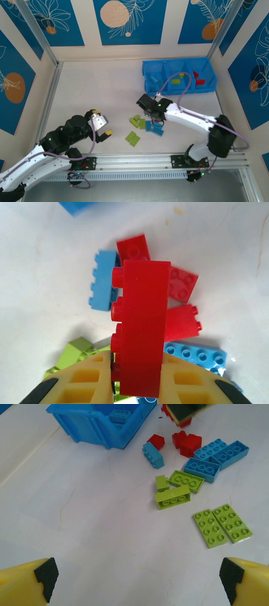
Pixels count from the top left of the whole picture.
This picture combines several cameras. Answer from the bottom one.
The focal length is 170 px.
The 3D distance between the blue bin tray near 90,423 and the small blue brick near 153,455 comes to 174 millimeters.
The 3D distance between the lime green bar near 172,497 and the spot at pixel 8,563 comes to 396 millimeters.
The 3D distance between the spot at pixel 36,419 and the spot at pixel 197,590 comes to 695 millimeters.
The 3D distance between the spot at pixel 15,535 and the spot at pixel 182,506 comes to 411 millimeters.
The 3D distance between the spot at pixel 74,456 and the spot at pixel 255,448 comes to 462 millimeters.
